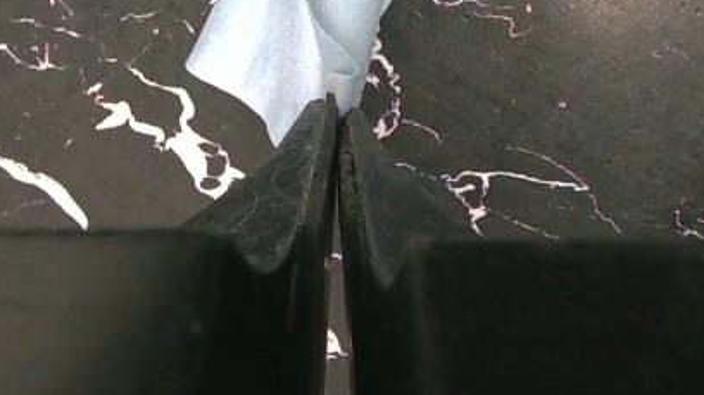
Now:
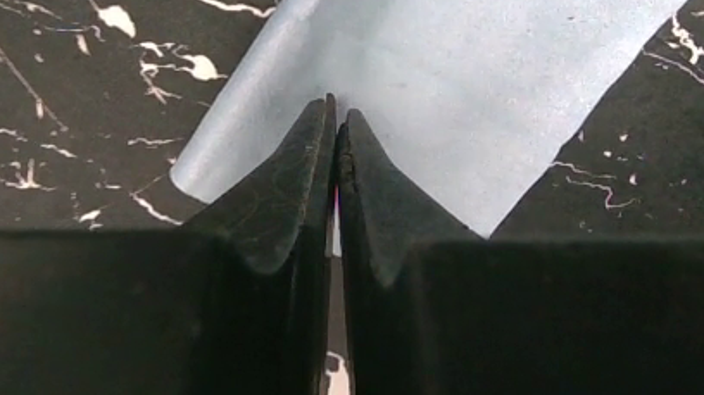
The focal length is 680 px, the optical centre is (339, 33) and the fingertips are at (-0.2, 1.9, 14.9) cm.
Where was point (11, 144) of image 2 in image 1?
[31, 30]
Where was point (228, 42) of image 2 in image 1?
out of view
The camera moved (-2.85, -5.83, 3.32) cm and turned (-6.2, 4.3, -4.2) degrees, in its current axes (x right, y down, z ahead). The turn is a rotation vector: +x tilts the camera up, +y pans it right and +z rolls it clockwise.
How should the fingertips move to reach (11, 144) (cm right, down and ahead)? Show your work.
Same point in image 1: (31, 30)
Lens distortion: small
Without the rotation = (31, 30) rotated by (6.2, -4.3, 4.2) degrees = (-32, -71)
Shift in y = -71 - 144 = -215 px
Pixels from centre = -71 - 33 = -104 px
Depth = (focal length * move down - pixels from centre * move ahead) / shift = (680 * (-5.83) - (-104) * 3.32) / (-215) = (-3964.4 - (-345.28)) / (-215) = -3619.12 / (-215) = 16.8 cm
Right of the camera = (x - centre x) * depth / focal length = (11 - 339) * 16.8 / 680 = -8.1 cm
Down from the camera = (y - centre y) * depth / focal length = (144 - 33) * 16.8 / 680 = 2.7 cm
From the fingertips = (right, down, depth) - fingertips = (-8.1, 2.7, 16.8) - (-0.2, 1.9, 14.9) = (-7.9, 0.8, 1.9) cm
Between the fingers? no
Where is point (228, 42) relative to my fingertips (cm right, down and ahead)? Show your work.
Same point in image 1: out of view, so can't triangulate
Depth: about 15.4 cm
Right of the camera = (x - centre x) * depth / focal length = (228 - 339) * 15.4 / 680 = -2.5 cm
Down from the camera = (y - centre y) * depth / focal length = (42 - 33) * 15.4 / 680 = 0.2 cm
From the fingertips = (right, down, depth) - fingertips = (-2.5, 0.2, 15.4) - (-0.2, 1.9, 14.9) = (-2.3, -1.7, 0.5) cm
Between the fingers? no
